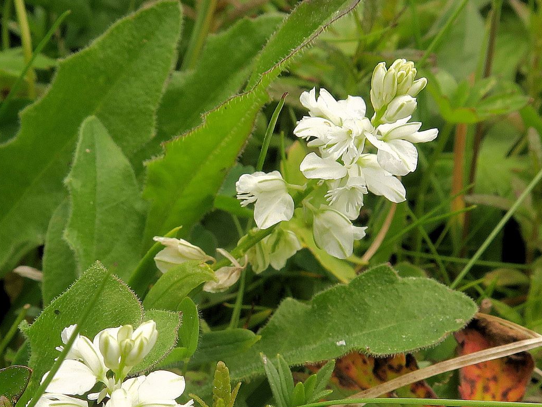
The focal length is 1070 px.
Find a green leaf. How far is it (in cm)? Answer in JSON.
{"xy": [362, 332], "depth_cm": 12.4}
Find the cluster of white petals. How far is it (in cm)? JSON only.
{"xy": [346, 156], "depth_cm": 11.0}
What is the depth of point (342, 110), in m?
0.113
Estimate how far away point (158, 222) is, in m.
0.132
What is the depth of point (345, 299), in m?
0.128
